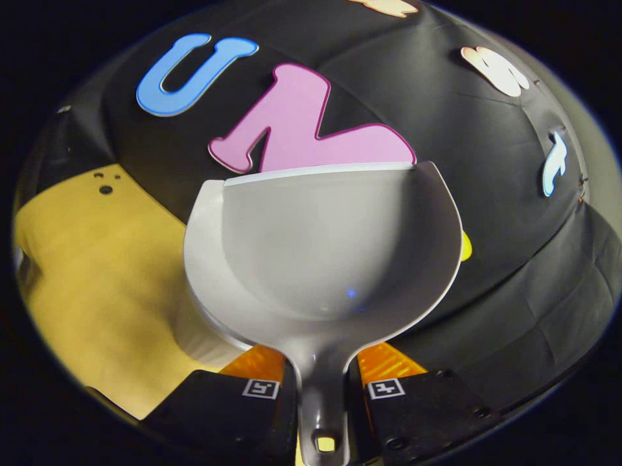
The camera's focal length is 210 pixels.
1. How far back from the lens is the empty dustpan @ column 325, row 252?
153 mm
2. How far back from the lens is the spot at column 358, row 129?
346 mm
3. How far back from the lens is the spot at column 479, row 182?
352 mm
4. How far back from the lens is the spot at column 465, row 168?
345 mm
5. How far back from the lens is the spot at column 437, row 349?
505 mm
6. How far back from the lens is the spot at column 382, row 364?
79 mm
